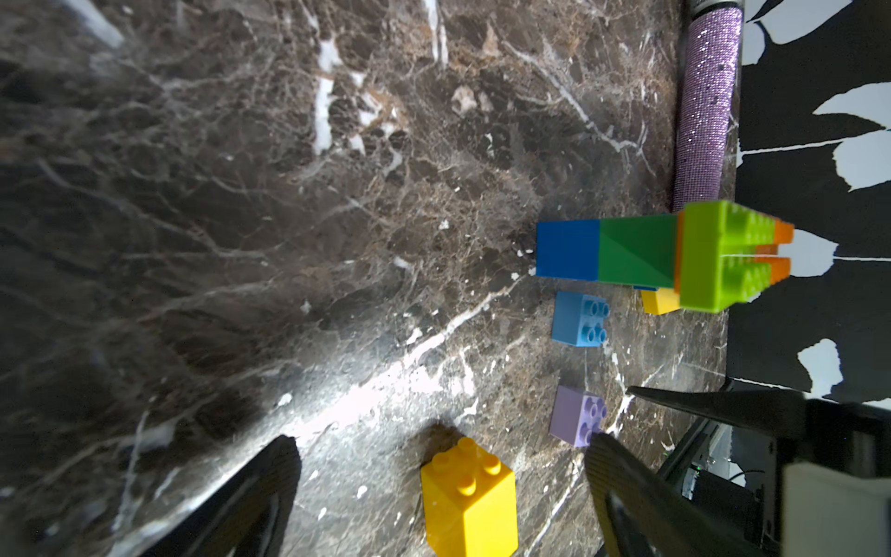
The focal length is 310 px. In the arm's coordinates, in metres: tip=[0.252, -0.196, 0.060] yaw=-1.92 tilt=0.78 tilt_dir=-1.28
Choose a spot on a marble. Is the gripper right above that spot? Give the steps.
Marble: pixel (283, 180)
Where the gripper would land: (368, 394)
Offset right in the image ≈ -0.032 m
Offset up in the image ≈ 0.080 m
Image right, in the arm's axes = (cos(yaw), sin(yaw)) = (cos(-1.92), sin(-1.92)) = (-0.342, -0.940)
Image up, in the arm's axes = (-sin(yaw), cos(yaw)) = (0.940, -0.342)
Move = offset right × image right + offset up × image up = -0.032 × (-0.342, -0.940) + 0.080 × (0.940, -0.342) = (0.086, 0.003) m
Goal = tip + move = (0.252, -0.196) + (0.086, 0.003) = (0.338, -0.193) m
Distance to move = √(0.086² + 0.003²) = 0.086 m
Lined up (within 0.02 m)? 0.086 ≥ 0.02, so no
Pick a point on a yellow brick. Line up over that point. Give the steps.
Yellow brick: pixel (468, 484)
Where the gripper would land: (368, 394)
Offset right in the image ≈ 0.034 m
Offset up in the image ≈ -0.037 m
Image right, in the arm's axes = (cos(yaw), sin(yaw)) = (cos(-1.92), sin(-1.92)) = (-0.342, -0.940)
Image up, in the arm's axes = (-sin(yaw), cos(yaw)) = (0.940, -0.342)
Move = offset right × image right + offset up × image up = 0.034 × (-0.342, -0.940) + (-0.037) × (0.940, -0.342) = (-0.046, -0.019) m
Goal = tip + move = (0.252, -0.196) + (-0.046, -0.019) = (0.206, -0.215) m
Distance to move = √((-0.046)² + (-0.019)²) = 0.050 m
Lined up to begin with (within 0.02 m)? 0.050 ≥ 0.02, so no
